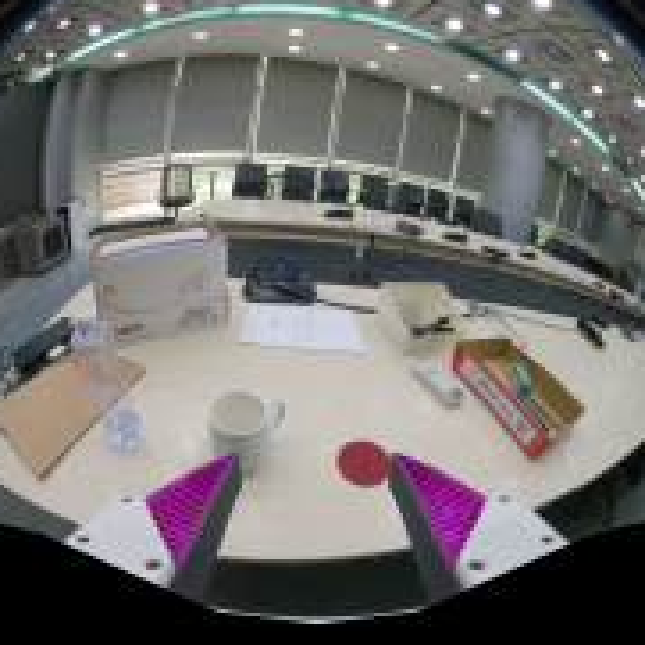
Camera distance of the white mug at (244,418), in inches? Roughly 17.4 inches.
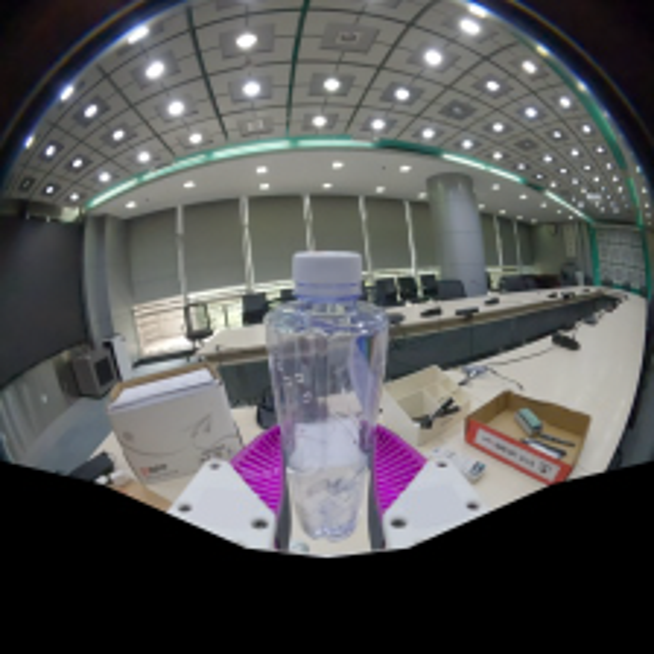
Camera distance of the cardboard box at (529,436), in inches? Roughly 17.4 inches.
